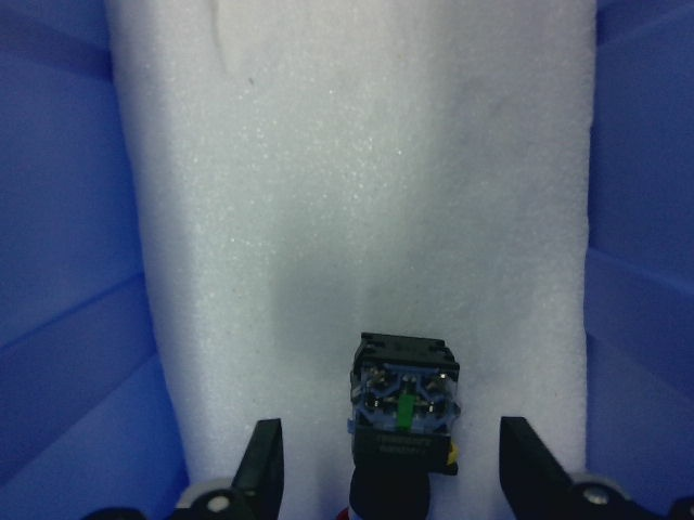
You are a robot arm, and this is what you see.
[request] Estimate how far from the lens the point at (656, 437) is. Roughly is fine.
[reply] around 15 centimetres
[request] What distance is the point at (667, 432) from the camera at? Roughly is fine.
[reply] around 15 centimetres
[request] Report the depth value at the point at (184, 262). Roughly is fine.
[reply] around 19 centimetres
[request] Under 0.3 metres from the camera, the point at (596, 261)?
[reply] yes
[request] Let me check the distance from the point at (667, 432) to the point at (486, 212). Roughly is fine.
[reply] around 9 centimetres
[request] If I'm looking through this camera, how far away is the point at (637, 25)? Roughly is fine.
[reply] around 15 centimetres
